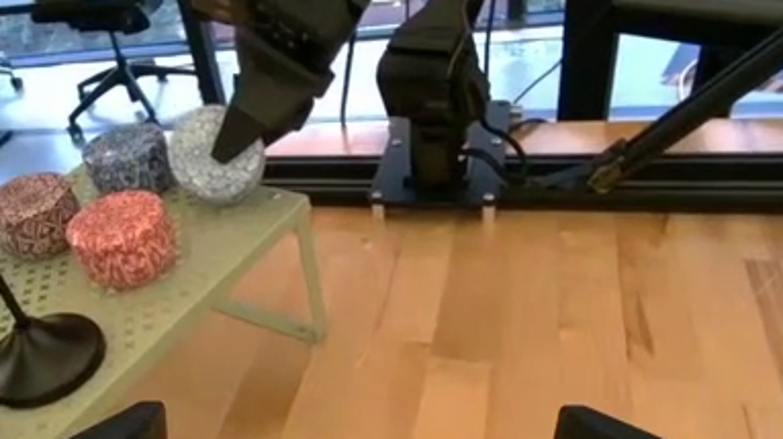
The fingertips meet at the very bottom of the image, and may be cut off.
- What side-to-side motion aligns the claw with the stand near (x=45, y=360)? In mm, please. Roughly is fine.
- left: 145 mm
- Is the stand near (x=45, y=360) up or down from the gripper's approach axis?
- down
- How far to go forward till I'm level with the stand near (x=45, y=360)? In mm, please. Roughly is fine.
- 227 mm
